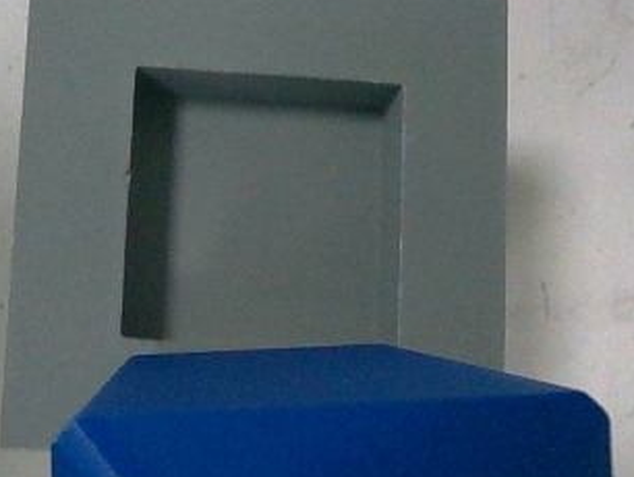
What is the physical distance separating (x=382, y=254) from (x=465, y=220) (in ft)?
0.054

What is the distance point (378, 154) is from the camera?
0.558 feet

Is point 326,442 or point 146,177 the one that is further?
point 146,177

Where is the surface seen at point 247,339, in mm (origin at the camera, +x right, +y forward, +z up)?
(-13, 154, -19)

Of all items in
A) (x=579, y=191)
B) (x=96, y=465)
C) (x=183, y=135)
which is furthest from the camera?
(x=579, y=191)

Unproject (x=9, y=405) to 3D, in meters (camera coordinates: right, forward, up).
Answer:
(-0.053, 0.136, -0.029)

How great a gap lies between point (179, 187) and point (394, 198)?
1.63 inches

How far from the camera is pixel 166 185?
6.26 inches

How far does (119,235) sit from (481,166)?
0.226 ft

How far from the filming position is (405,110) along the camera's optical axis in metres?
0.161

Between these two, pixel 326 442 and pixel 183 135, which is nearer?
pixel 326 442

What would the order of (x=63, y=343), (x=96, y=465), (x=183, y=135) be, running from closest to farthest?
1. (x=96, y=465)
2. (x=63, y=343)
3. (x=183, y=135)

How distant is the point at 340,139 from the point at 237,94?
2.3 cm

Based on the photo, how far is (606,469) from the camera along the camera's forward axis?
7.1cm

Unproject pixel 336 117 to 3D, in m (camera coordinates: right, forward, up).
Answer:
(0.003, 0.171, 0.024)

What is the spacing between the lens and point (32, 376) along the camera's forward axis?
0.138m

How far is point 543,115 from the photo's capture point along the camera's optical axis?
10.16 inches

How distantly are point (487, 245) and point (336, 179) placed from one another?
3.2 centimetres

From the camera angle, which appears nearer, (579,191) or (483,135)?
(483,135)

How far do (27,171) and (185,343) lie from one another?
4.3 cm

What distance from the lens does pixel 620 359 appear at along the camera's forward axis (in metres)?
0.250

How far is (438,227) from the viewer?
0.521 feet

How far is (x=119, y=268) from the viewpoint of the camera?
0.145 meters
